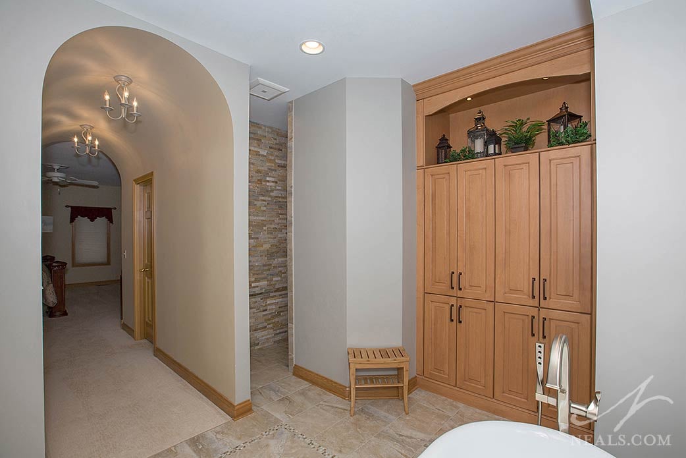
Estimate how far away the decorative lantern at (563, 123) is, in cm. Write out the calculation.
Edge pixels: (575, 113), (548, 144)
Real size ≈ 31.4 cm
Apparent size = sqrt((575 - 548)^2 + (144 - 113)^2) = 41 px
Focal length ≈ 330 px
Distance from the camera = focal length * real size / apparent size = 330 * 31.4 / 41 = 252.7 cm
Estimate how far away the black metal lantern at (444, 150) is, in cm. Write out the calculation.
Edge pixels: (443, 134), (445, 162)
Real size ≈ 26.8 cm
Apparent size = sqrt((445 - 443)^2 + (162 - 134)^2) = 28 px
Distance from the camera = focal length * real size / apparent size = 330 * 26.8 / 28 = 315.9 cm
